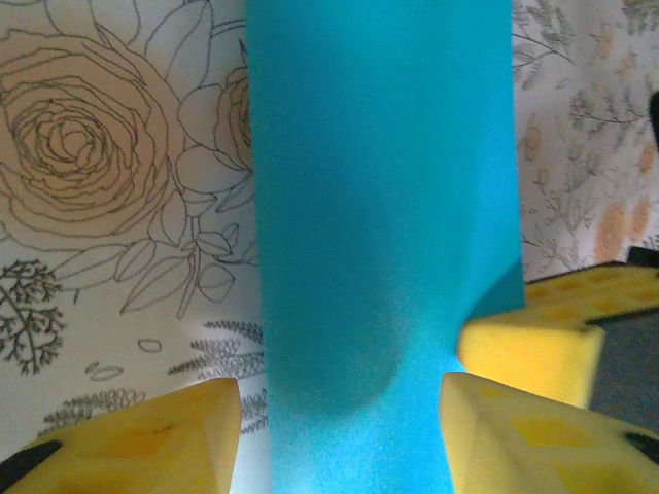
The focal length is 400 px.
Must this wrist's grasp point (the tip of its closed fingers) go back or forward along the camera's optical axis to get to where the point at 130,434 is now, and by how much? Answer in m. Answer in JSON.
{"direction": "back", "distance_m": 0.025}

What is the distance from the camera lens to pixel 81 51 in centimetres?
7.5

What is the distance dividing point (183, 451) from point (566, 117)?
0.640ft

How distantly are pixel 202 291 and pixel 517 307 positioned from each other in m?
0.097

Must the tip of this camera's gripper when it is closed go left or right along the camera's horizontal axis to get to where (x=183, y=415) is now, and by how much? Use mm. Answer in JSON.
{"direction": "left", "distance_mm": 29}

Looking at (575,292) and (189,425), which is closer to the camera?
(189,425)

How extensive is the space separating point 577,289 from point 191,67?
0.131 metres

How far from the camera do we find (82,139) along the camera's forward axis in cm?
7.8

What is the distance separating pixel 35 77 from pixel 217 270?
0.052m

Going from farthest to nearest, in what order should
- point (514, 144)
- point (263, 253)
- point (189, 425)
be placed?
1. point (514, 144)
2. point (263, 253)
3. point (189, 425)

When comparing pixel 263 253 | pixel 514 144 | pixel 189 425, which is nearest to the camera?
pixel 189 425

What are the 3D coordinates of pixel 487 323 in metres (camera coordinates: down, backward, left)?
(0.023, -0.122, -0.047)

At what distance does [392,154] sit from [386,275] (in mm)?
33

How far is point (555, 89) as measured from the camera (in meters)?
0.169

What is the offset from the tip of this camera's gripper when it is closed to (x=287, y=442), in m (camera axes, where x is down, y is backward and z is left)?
(0.020, -0.017, 0.014)

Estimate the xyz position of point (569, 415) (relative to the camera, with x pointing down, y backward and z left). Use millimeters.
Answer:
(29, -69, -41)

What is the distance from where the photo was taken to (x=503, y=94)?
0.401ft

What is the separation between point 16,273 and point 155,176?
0.032 m

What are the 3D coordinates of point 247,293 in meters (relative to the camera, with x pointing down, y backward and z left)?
(0.012, -0.105, 0.022)

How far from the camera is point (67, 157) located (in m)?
0.077

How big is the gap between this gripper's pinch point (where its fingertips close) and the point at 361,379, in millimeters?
23

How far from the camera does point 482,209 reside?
0.124m

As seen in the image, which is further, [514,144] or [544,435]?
[514,144]

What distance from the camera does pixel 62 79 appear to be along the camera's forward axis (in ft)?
0.244

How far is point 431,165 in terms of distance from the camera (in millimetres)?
115

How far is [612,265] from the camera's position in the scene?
145mm

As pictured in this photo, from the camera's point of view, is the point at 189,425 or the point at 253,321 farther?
the point at 253,321
